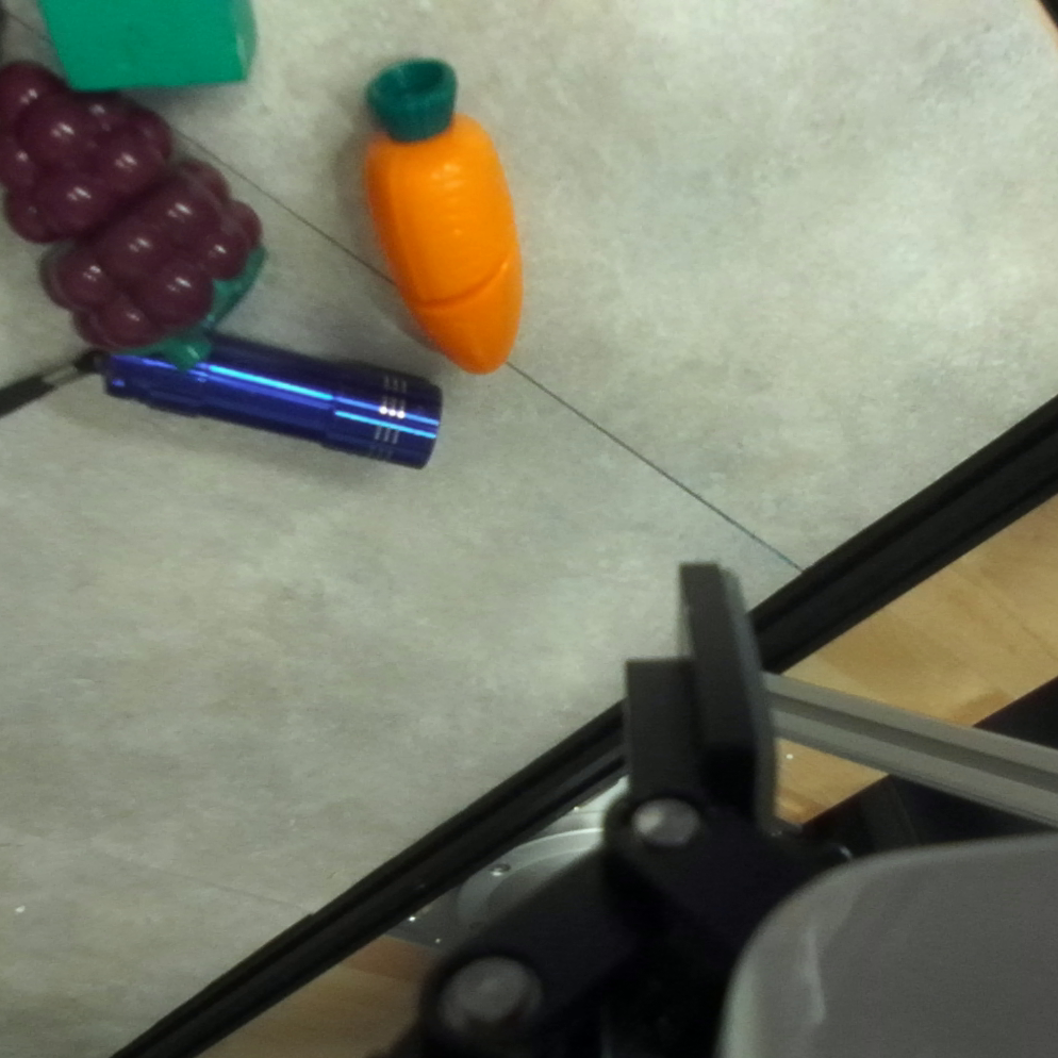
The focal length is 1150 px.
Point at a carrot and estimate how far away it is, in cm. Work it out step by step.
Pixel: (440, 201)
Opposite edges: (400, 64), (489, 370)
Apparent size = √((489 - 400)² + (370 - 64)²) = 319 px
Real size ≈ 7.8 cm
Distance = focal length × real size / apparent size = 1150 × 7.8 / 319 = 28.1 cm
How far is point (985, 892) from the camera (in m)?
0.08
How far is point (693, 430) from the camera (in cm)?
36.6
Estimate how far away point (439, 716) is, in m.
0.46
